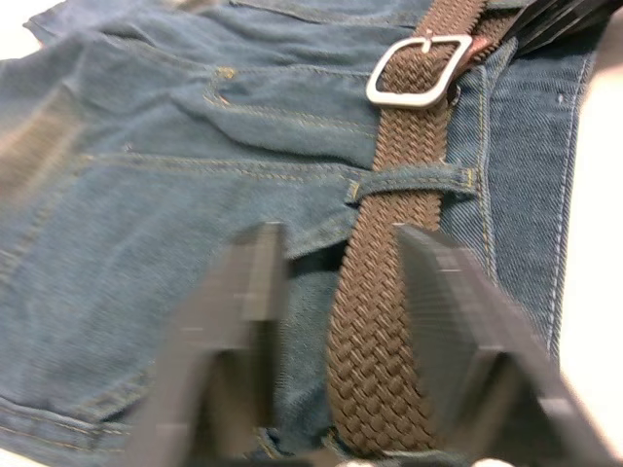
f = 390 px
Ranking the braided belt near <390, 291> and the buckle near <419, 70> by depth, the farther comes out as the buckle.
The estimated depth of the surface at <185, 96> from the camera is 27.2 centimetres.
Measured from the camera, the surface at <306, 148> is 20.0 centimetres away.
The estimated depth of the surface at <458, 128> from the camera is 17.5 centimetres.
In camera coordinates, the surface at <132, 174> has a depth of 25.1 centimetres.
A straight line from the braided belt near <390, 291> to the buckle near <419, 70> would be 11.5 centimetres long.
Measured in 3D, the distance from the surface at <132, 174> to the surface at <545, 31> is 24.6 centimetres.
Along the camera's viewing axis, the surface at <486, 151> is 16.0 centimetres out.
